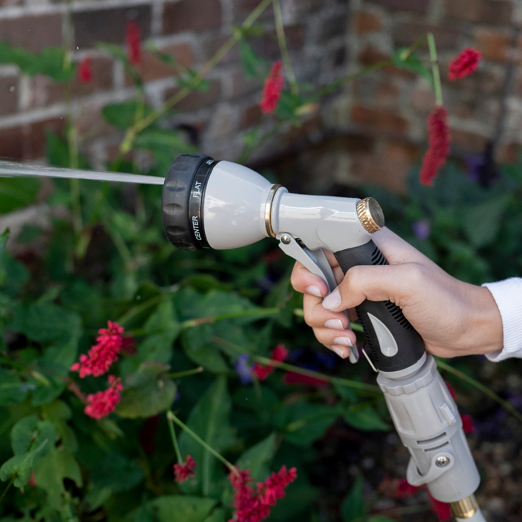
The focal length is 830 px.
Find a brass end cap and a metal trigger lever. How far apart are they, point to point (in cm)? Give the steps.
Brass end cap: pixel (370, 214), depth ≈ 55.4 cm
Metal trigger lever: pixel (314, 268), depth ≈ 60.0 cm
Difference across the image ≈ 4.9 cm
Depth difference = 60.0 - 55.4 = 4.6 cm
Distance = √(difference across the image² + depth difference²) = √(4.9² + 4.6²) = 6.7 cm
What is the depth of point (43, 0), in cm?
82.6
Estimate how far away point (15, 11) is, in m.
0.804
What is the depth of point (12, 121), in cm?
84.2
